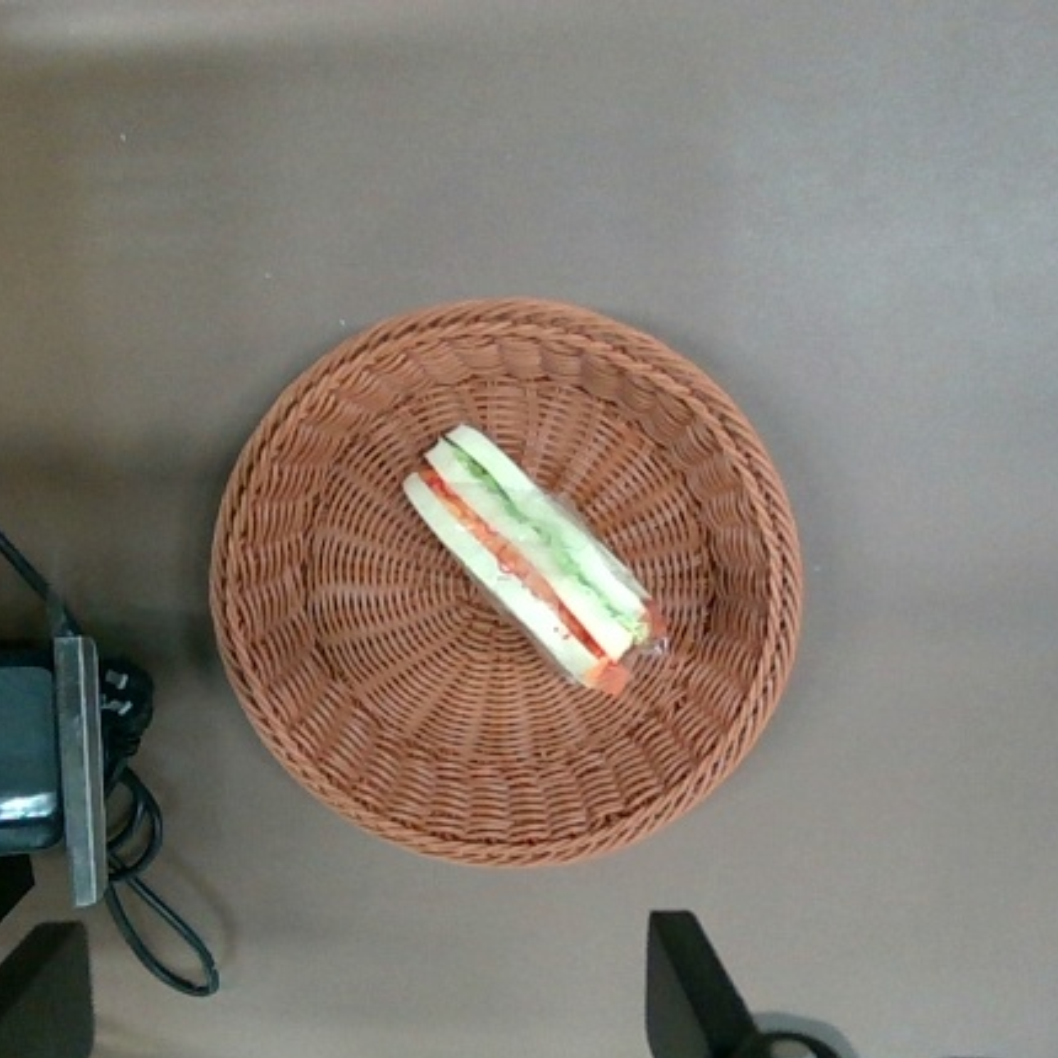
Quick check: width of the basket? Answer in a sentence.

For the basket, the width is 290 millimeters.

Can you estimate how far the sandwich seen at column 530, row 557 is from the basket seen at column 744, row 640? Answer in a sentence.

From the basket to the sandwich it is 134 millimeters.

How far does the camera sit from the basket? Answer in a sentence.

From the look of it, the basket is 484 millimeters from the camera.

